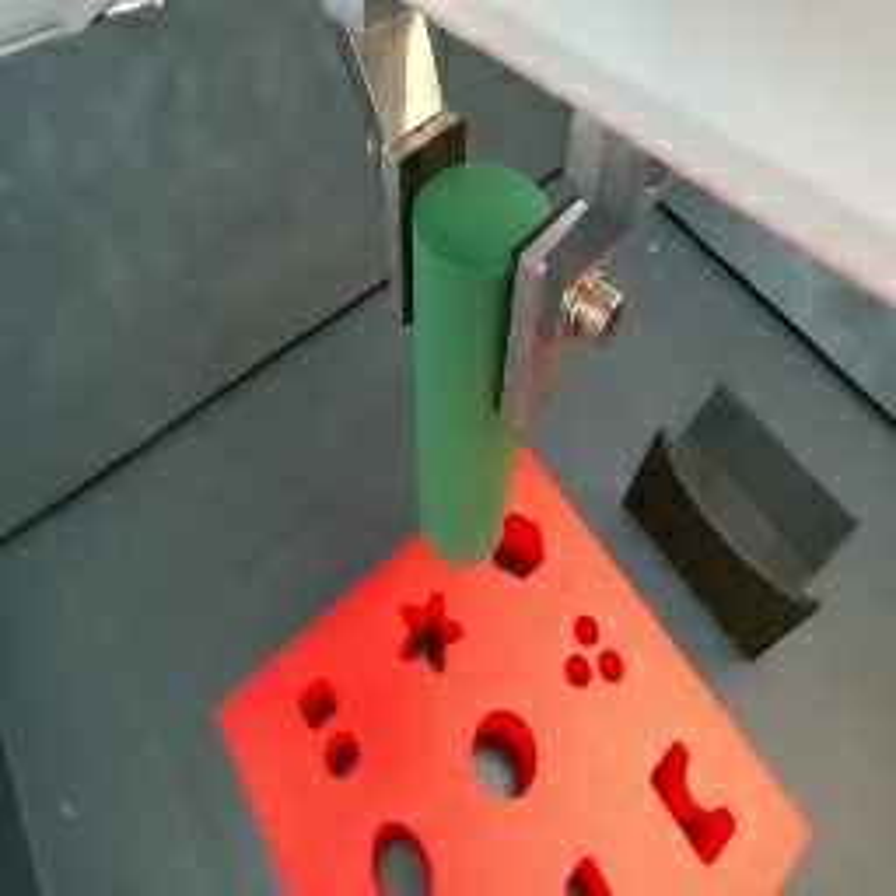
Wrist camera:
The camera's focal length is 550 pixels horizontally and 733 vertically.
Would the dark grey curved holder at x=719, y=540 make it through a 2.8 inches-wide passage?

no

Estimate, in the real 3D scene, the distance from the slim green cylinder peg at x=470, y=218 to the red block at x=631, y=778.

approximately 10.2 inches

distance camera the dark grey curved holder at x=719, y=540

approximately 13.8 inches

